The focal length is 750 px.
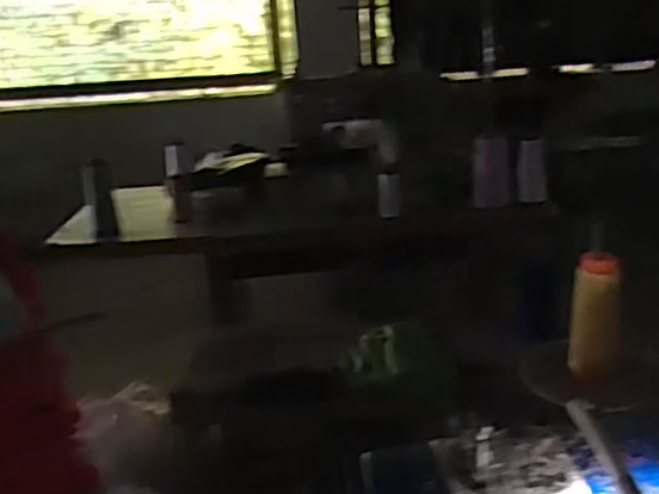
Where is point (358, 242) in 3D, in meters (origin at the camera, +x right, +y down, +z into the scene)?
(0.074, -0.011, 1.894)

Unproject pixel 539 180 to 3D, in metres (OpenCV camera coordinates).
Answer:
(0.496, -0.157, 1.766)

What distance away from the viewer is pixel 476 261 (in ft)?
6.039

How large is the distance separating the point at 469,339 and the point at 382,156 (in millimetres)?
497

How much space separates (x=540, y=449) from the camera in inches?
14.91

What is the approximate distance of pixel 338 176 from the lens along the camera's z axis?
1.896 m

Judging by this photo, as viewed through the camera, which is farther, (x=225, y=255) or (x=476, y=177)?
(x=225, y=255)

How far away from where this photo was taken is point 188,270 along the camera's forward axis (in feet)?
7.150

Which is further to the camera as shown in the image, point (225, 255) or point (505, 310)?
point (225, 255)

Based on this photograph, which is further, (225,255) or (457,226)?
(225,255)

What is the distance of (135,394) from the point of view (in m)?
2.074

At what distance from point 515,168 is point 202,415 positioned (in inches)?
36.73

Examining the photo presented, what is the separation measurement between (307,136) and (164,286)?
66.6cm

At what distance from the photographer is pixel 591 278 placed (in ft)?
2.051

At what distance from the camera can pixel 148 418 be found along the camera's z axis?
1.911 m

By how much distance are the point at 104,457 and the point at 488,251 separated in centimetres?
110.5

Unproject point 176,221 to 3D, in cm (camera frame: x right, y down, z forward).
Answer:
(-38.0, -6.4, 189.0)

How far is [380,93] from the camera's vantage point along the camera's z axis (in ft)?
6.042

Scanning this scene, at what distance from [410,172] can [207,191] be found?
0.502 metres

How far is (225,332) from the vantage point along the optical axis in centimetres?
216.4

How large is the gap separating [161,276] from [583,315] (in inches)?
67.45
